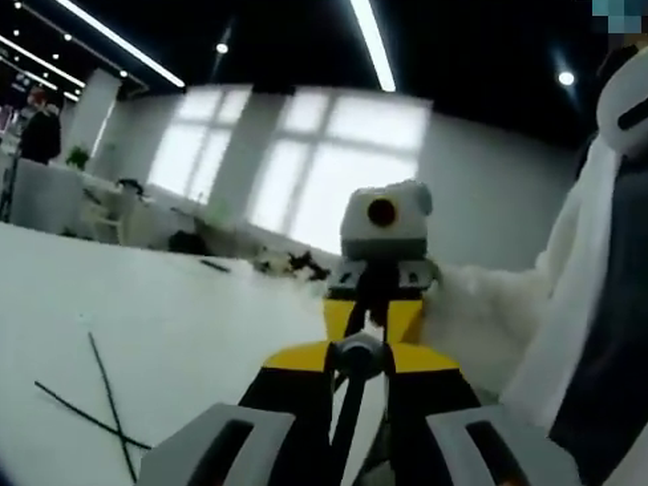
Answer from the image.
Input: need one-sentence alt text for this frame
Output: A tilted wide-angle view past black, yellow and grey gripper parts over a white surface, with two thin dark strands crossing at the lower left and bright windows behind.
Input: how far away is the point seen at (360, 353) from the camera in this shot
Give it in m. Roughly is fine.
Output: Approximately 0.1 m.
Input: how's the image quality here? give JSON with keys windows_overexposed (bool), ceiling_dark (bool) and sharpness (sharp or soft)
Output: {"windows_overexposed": true, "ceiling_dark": true, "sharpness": "soft"}
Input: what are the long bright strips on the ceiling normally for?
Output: They are light fixtures, used to light up the room.
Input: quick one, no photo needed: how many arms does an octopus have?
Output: Eight arms
